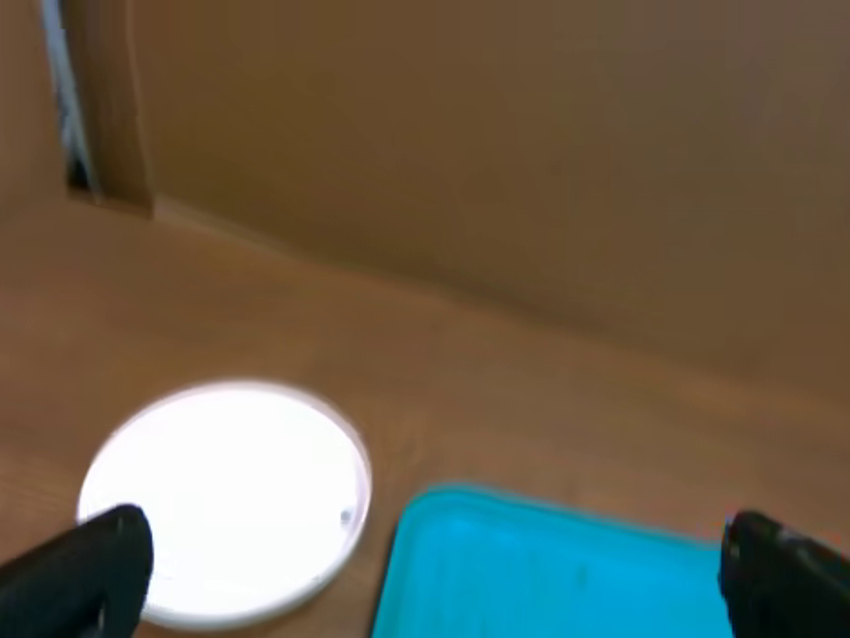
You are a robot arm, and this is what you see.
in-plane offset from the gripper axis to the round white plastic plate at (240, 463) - 14.9cm left / 21.3cm down
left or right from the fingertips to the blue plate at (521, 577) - Right
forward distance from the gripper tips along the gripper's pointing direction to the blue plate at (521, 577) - 22.2cm
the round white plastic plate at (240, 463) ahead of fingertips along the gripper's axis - 28.1cm
